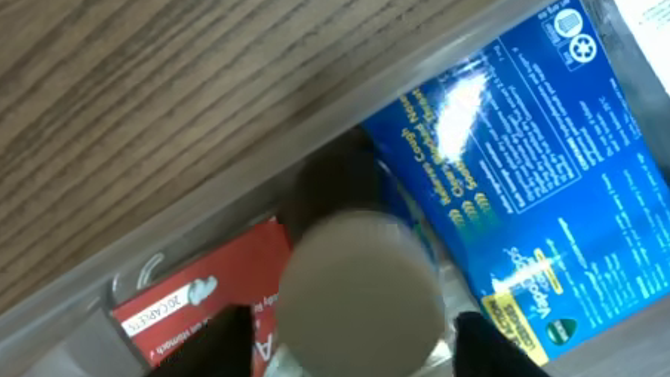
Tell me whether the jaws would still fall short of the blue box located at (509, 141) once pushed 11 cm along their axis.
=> Nope.
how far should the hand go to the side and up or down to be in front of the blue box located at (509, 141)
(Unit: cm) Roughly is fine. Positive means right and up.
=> [5, 1]
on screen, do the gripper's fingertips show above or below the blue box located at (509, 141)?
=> Below.
